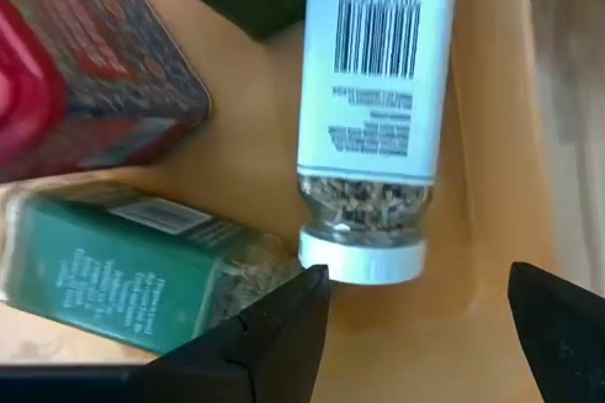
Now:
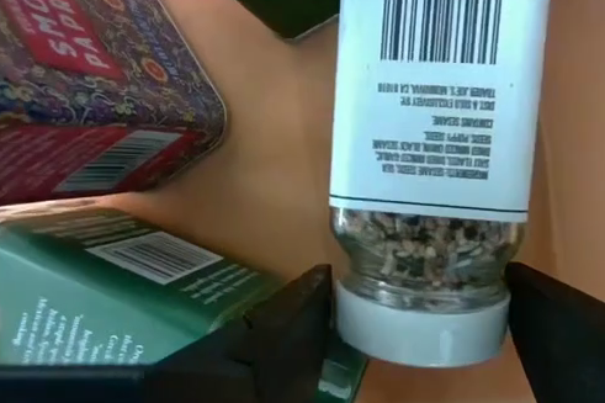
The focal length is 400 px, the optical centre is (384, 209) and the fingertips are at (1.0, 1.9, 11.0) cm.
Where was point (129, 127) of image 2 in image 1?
[143, 117]
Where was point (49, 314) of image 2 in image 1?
[86, 261]
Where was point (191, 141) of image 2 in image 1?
[185, 126]
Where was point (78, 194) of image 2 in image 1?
[92, 168]
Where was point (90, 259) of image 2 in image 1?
[113, 218]
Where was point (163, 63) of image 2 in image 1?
[160, 62]
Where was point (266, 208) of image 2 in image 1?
[246, 177]
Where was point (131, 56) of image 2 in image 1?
[138, 59]
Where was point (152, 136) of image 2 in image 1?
[156, 123]
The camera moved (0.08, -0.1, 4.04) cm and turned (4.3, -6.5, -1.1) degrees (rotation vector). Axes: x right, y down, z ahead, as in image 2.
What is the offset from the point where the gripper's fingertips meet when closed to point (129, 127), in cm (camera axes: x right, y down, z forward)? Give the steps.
Same point in image 1: (143, 117)
Lens distortion: small
Corrected for the turn = (143, 117) rotated by (-4.3, 6.5, 1.1) degrees = (205, 149)
Shift in x = 205 − 129 = 76 px
Pixels from centre = 205 − 384 = -179 px
Depth = (focal length × move right − pixels from centre × move ahead) ÷ shift = (400 × 0.08 − (-179) × 4.04) ÷ 76 = (32 − (-723.16)) ÷ 76 = 755.16 ÷ 76 = 9.9 cm
Right of the camera = (x − centre x) × depth ÷ focal length = (129 − 384) × 9.9 ÷ 400 = -6.3 cm
Down from the camera = (y − centre y) × depth ÷ focal length = (127 − 209) × 9.9 ÷ 400 = -2.0 cm
Offset = (right, down, depth) − fingertips = (-6.3, -2.0, 9.9) − (1.0, 1.9, 11.0) = (-7.3, -3.9, -1.1) cm
Between the fingers? no
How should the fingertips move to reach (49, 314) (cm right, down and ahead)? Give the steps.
Same point in image 1: (86, 261)
Lens distortion: small
Corrected for the turn = (86, 261) rotated by (-4.3, 6.5, 1.1) degrees = (147, 282)
Shift in x = 147 − 49 = 98 px
Pixels from centre = 147 − 384 = -237 px
Depth = (focal length × move right − pixels from centre × move ahead) ÷ shift = (400 × 0.08 − (-237) × 4.04) ÷ 98 = (32 − (-957.48)) ÷ 98 = 989.48 ÷ 98 = 10.1 cm
Right of the camera = (x − centre x) × depth ÷ focal length = (49 − 384) × 10.1 ÷ 400 = -8.5 cm
Down from the camera = (y − centre y) × depth ÷ focal length = (314 − 209) × 10.1 ÷ 400 = 2.7 cm
Offset = (right, down, depth) − fingertips = (-8.5, 2.7, 10.1) − (1.0, 1.9, 11.0) = (-9.5, 0.8, -0.9) cm
Between the fingers? no
